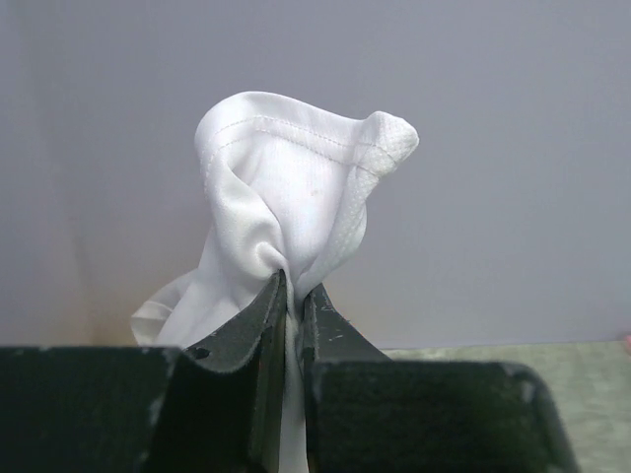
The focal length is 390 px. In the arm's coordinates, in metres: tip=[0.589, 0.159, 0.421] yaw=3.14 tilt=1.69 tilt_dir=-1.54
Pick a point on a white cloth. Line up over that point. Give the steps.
White cloth: pixel (292, 169)
Going straight down, the gripper lands at: (298, 284)
Gap right in the picture ≈ -0.011 m
Gap up in the picture ≈ 0.025 m
Picture right, in the arm's axes = (cos(yaw), sin(yaw)) = (cos(3.14), sin(3.14)) = (-1.000, 0.002)
Picture up, in the arm's axes = (-sin(yaw), cos(yaw)) = (-0.002, -1.000)
Move = gap right × picture right + gap up × picture up = -0.011 × (-1.000, 0.002) + 0.025 × (-0.002, -1.000) = (0.011, -0.025) m
New position = tip + move = (0.589, 0.159) + (0.011, -0.025) = (0.600, 0.134) m
Length of the move = √(0.011² + (-0.025)²) = 0.027 m
Lined up before moving (within 0.02 m)? 0.027 ≥ 0.02, so no
